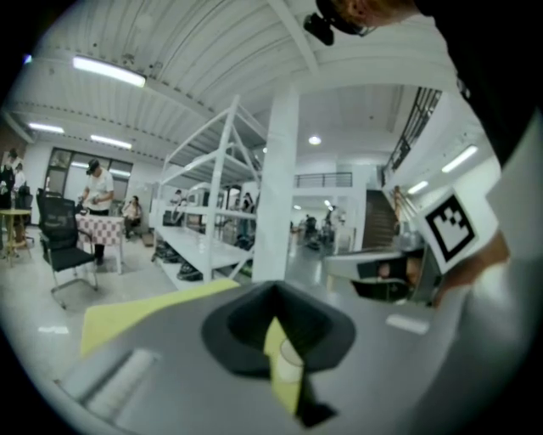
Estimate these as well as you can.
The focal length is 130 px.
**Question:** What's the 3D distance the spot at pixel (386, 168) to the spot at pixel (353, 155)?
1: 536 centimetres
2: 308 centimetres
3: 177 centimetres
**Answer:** 3: 177 centimetres

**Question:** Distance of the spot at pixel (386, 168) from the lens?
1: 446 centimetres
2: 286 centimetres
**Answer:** 1: 446 centimetres

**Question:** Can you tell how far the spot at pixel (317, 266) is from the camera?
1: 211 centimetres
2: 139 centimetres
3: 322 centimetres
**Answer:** 1: 211 centimetres

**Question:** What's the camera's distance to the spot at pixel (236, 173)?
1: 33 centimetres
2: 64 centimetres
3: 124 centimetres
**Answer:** 3: 124 centimetres

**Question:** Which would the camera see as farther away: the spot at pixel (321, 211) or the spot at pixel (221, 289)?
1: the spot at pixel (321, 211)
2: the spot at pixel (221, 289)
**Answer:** 1: the spot at pixel (321, 211)

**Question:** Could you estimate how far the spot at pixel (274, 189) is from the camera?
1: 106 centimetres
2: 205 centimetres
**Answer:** 1: 106 centimetres

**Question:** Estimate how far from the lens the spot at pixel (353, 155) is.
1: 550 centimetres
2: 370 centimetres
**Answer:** 1: 550 centimetres

